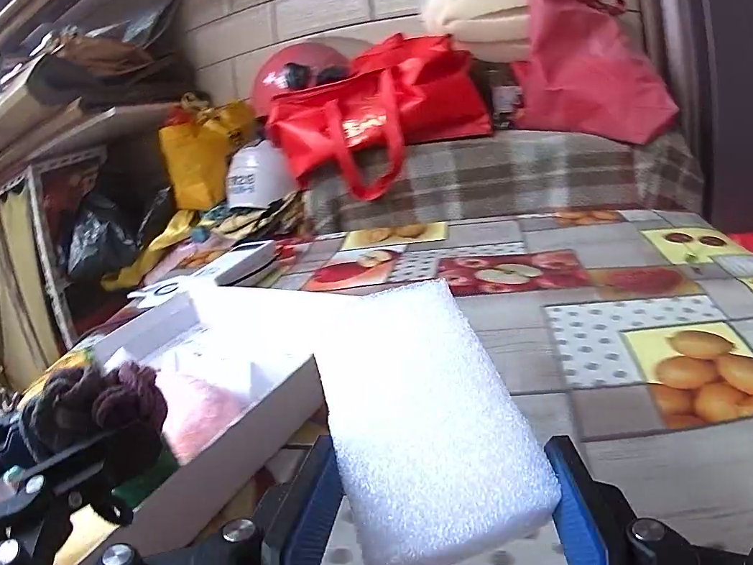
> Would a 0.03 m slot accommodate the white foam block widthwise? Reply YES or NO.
NO
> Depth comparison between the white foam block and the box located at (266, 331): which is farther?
the box
